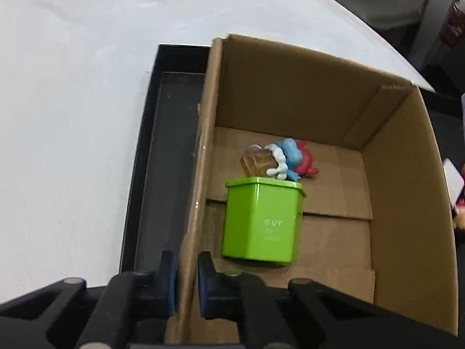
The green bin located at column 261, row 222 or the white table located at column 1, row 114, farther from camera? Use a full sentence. Between the green bin located at column 261, row 222 and the white table located at column 1, row 114, the greater distance from the camera belongs to the white table.
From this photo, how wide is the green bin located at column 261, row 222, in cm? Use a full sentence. The estimated width of the green bin located at column 261, row 222 is 4.6 cm.
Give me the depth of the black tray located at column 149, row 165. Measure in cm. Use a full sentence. In camera coordinates, the black tray located at column 149, row 165 has a depth of 24.1 cm.
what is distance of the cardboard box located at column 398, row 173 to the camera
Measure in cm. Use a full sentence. The distance between the lens and the cardboard box located at column 398, row 173 is 18.1 cm.
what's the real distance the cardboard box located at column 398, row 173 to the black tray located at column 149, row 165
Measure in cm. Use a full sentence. The distance from the cardboard box located at column 398, row 173 to the black tray located at column 149, row 165 is 18.5 cm.
